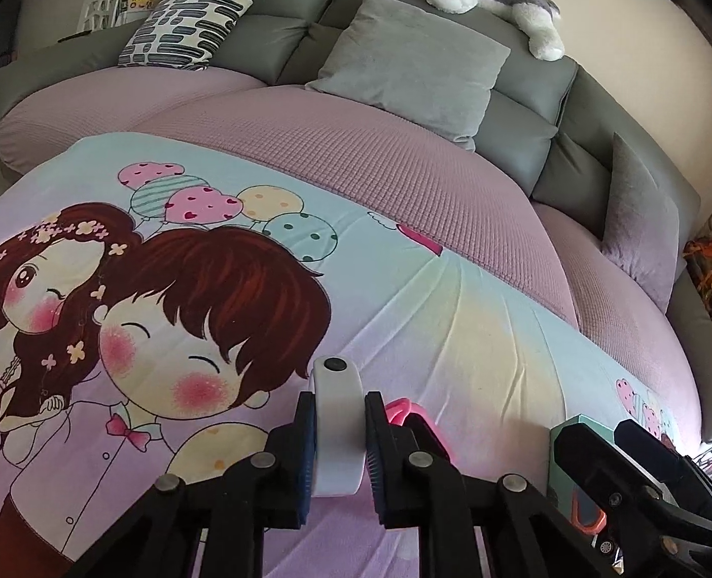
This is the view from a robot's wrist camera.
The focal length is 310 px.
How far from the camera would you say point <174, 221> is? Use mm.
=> About 199 millimeters.
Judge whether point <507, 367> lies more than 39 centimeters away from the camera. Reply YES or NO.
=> NO.
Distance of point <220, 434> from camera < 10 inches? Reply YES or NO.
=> YES.
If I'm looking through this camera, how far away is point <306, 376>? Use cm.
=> About 16.1 centimeters.
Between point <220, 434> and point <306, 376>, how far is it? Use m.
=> About 0.055 meters.
